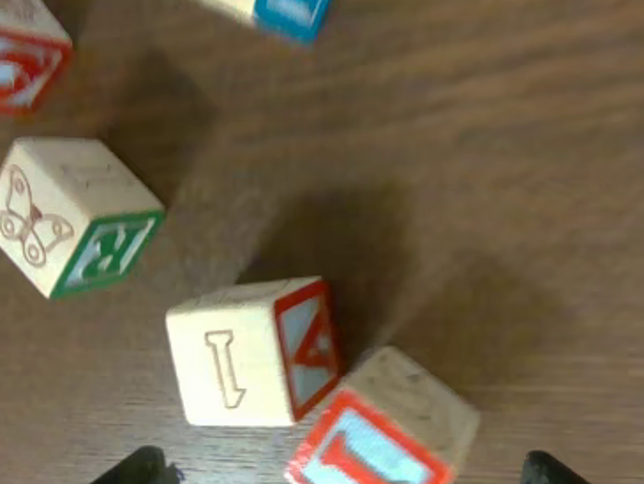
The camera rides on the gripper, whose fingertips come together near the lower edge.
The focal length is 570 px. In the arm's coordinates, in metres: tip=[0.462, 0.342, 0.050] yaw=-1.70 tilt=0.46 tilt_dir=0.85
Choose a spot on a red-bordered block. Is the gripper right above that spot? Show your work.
Red-bordered block: pixel (367, 474)
Spot straight below the gripper: (399, 401)
Gap right in the picture ≈ -0.005 m
Gap up in the picture ≈ -0.016 m
Picture right, in the arm's axes = (cos(yaw), sin(yaw)) = (cos(-1.70), sin(-1.70)) = (-0.129, -0.992)
Picture up, in the arm's axes = (-sin(yaw), cos(yaw)) = (0.992, -0.129)
Move = gap right × picture right + gap up × picture up = -0.005 × (-0.129, -0.992) + (-0.016) × (0.992, -0.129) = (-0.015, 0.007) m
Target = tip + move = (0.462, 0.342) + (-0.015, 0.007) = (0.447, 0.349) m
Distance to move = √((-0.015)² + 0.007²) = 0.017 m
Lined up (within 0.02 m)? 0.017 < 0.02, so yes
